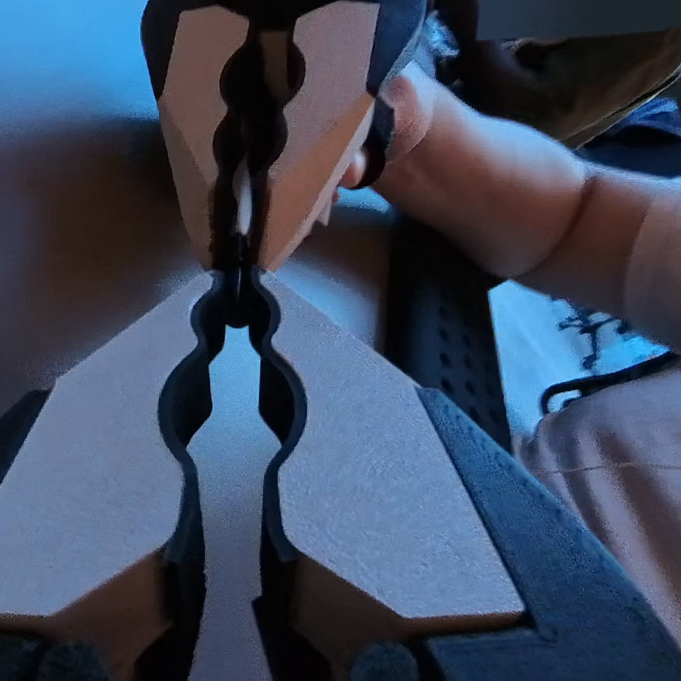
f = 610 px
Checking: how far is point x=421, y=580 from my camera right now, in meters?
0.070 meters
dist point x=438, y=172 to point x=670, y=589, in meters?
0.238 meters
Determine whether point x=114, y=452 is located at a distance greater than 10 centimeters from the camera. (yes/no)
no
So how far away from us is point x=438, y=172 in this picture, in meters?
0.375 meters
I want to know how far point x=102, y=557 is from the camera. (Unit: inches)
2.6 inches
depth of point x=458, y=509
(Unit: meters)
0.080 meters
